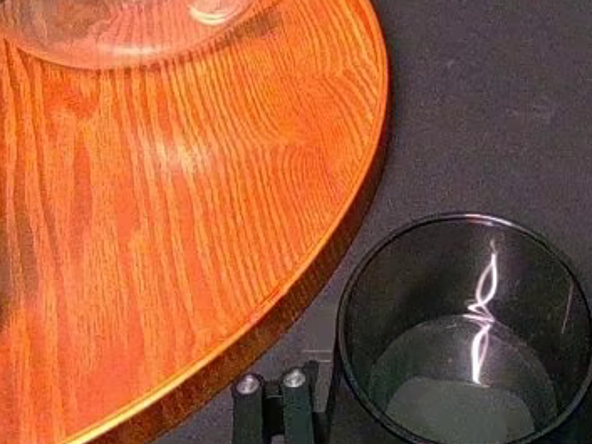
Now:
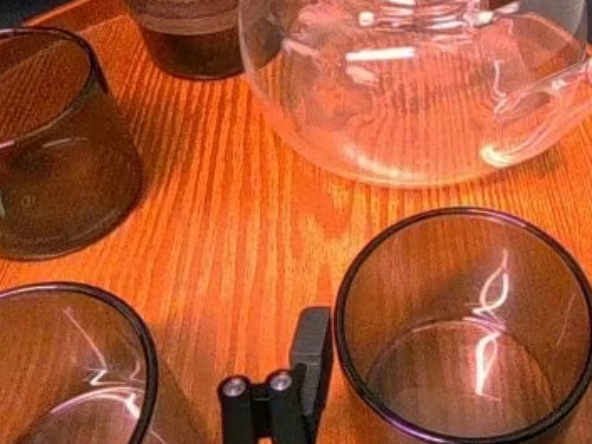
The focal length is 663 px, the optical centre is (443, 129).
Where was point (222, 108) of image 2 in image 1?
out of view
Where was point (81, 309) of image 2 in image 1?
out of view
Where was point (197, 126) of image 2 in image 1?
out of view
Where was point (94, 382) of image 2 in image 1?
out of view
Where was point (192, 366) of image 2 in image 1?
out of view
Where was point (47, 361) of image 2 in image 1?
out of view
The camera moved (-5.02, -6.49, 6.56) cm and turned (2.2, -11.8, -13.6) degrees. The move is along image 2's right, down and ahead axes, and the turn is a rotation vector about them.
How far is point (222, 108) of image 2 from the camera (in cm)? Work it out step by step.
In image 1: out of view, so can't triangulate
Estimated depth ≈ 30.2 cm
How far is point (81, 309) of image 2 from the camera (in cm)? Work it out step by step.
In image 1: out of view, so can't triangulate
Estimated depth ≈ 17.3 cm
